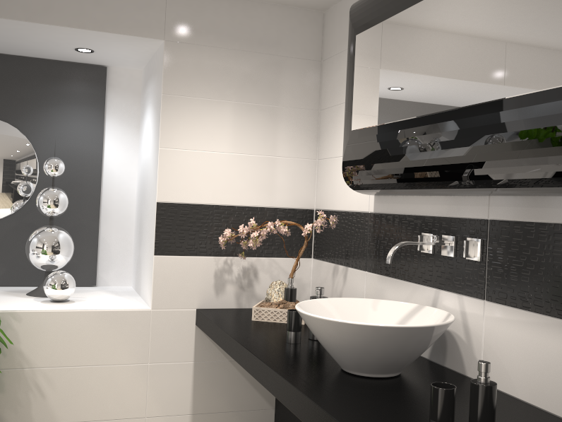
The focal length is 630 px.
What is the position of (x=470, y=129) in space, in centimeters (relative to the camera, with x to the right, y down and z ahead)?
(56, -24, 186)

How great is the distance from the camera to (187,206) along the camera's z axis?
330 cm

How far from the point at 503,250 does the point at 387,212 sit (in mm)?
778

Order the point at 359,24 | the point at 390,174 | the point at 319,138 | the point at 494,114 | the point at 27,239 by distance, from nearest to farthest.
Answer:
the point at 494,114 → the point at 390,174 → the point at 359,24 → the point at 319,138 → the point at 27,239

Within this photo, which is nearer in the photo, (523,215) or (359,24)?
(523,215)

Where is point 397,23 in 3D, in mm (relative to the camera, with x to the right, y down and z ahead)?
(422, -677, 2258)

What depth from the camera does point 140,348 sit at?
3.24m

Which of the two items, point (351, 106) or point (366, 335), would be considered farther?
point (351, 106)

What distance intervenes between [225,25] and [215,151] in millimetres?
678

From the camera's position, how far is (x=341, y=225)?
3226 mm

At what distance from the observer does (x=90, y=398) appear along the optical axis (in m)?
3.15

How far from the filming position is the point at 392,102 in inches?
89.3

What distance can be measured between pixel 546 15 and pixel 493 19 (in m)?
0.21

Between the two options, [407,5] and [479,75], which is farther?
[407,5]

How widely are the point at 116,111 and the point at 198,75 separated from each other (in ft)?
3.02

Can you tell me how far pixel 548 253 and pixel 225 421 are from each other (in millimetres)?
2130

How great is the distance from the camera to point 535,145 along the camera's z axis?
1.63 m

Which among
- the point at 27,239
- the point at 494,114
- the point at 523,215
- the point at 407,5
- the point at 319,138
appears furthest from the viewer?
the point at 27,239

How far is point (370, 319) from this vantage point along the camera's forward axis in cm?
245

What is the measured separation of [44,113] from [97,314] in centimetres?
140

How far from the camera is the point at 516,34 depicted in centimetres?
167

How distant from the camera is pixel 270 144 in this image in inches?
136

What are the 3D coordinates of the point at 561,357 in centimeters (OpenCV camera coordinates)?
(81, 42, 182)
